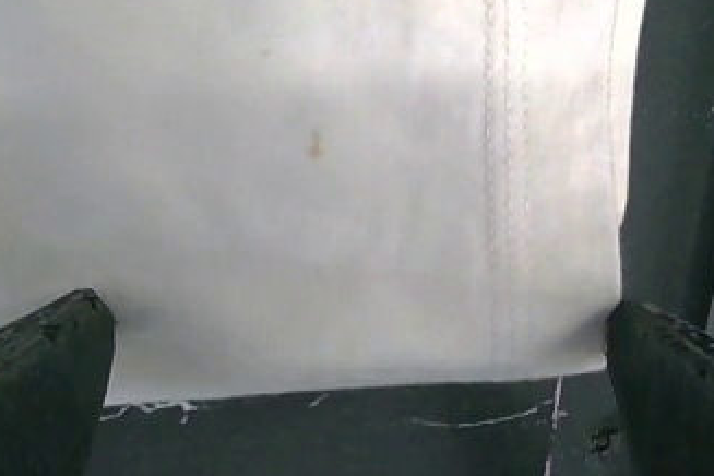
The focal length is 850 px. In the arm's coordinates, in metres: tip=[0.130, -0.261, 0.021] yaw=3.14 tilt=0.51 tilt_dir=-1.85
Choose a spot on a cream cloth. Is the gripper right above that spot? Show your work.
Cream cloth: pixel (324, 156)
Going straight down, the gripper lands at: (358, 298)
Error right in the image ≈ -0.006 m
Error up in the image ≈ 0.028 m
Image right, in the arm's axes = (cos(yaw), sin(yaw)) = (cos(3.14), sin(3.14)) = (-1.000, 0.002)
Image up, in the arm's axes = (-sin(yaw), cos(yaw)) = (-0.002, -1.000)
Move = error right · image right + error up · image up = -0.006 · (-1.000, 0.002) + 0.028 · (-0.002, -1.000) = (0.006, -0.028) m
New position = tip + move = (0.130, -0.261) + (0.006, -0.028) = (0.136, -0.289) m
Length of the move = √(0.006² + (-0.028)²) = 0.029 m
Lined up (within 0.02 m)? 0.029 ≥ 0.02, so no
